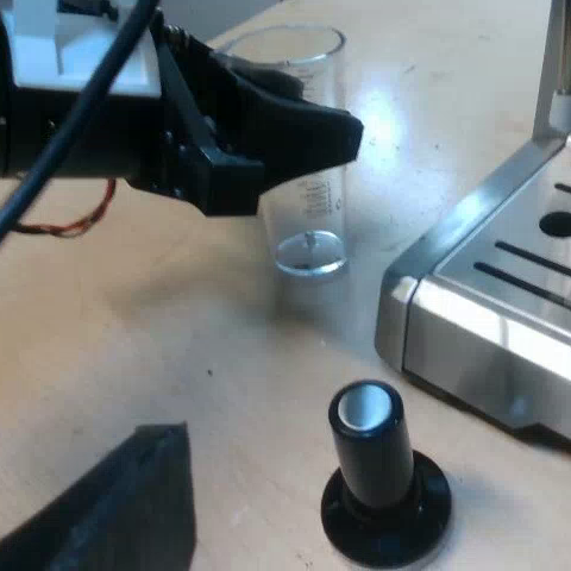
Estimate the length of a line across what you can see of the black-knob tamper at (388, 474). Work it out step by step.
Actual span ≈ 4.2 cm
Opposite edges: (333, 474), (443, 474)
Span in the image = 443 − 333 = 110 px
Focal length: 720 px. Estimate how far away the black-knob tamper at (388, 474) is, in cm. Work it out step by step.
Depth = focal length × actual span / span in the image = 720 × 4.2 / 110 = 27.5 cm
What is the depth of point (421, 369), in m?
0.306
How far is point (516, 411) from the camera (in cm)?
28.2
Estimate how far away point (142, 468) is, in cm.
9.2
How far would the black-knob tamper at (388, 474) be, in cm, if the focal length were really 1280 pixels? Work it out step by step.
Depth = focal length × actual span / span in the image = 1280 × 4.2 / 110 = 48.9 cm
